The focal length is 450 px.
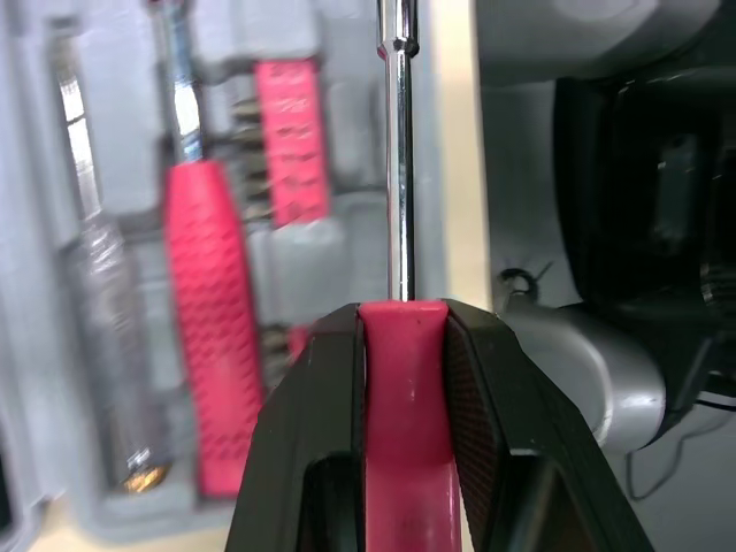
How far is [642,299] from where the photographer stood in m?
0.24

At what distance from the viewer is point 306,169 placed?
13.5cm

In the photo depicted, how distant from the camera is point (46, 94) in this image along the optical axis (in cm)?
12.2

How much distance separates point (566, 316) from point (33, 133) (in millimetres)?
280

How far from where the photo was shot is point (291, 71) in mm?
131

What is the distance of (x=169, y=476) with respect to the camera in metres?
0.14

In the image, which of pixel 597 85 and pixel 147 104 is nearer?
pixel 147 104

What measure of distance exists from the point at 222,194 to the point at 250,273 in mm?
25

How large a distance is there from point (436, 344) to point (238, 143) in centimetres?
8.9

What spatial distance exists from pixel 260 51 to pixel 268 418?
10.9 cm

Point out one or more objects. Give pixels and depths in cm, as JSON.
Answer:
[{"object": "screwdriver", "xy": [403, 346], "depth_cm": 8.5}, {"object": "stowed driver", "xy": [213, 288], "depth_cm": 13.4}]

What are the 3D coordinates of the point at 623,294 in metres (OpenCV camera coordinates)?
(0.146, 0.010, 0.252)

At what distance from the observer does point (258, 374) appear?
143 mm

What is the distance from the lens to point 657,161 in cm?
22.1

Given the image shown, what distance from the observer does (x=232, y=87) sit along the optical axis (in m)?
0.13

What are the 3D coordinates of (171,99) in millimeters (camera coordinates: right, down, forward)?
(-56, -51, 128)

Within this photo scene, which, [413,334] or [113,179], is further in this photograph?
[113,179]
